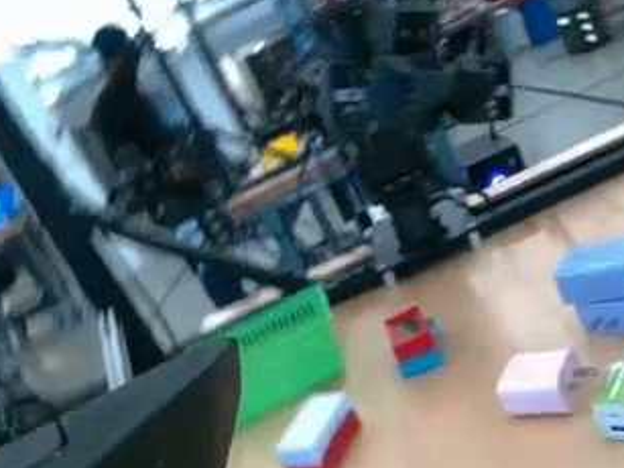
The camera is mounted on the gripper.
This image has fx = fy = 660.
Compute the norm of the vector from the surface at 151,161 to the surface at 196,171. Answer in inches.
5.8 inches
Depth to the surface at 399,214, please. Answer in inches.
29.6 inches
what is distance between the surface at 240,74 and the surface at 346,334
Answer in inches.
124.8 inches
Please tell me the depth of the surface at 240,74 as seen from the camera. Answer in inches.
144.5 inches
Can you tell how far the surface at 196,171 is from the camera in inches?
91.9 inches
